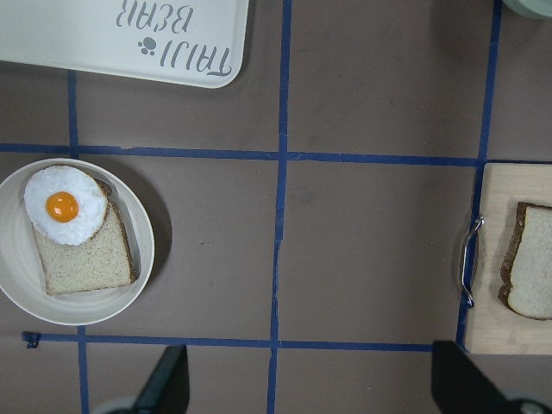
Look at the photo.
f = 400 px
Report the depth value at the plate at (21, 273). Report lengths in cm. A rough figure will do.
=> 49 centimetres
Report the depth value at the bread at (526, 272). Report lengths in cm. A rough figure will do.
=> 47 centimetres
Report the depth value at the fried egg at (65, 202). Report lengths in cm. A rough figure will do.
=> 45 centimetres
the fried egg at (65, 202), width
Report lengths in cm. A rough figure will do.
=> 9 centimetres
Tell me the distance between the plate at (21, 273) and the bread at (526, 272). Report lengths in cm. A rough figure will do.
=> 61 centimetres
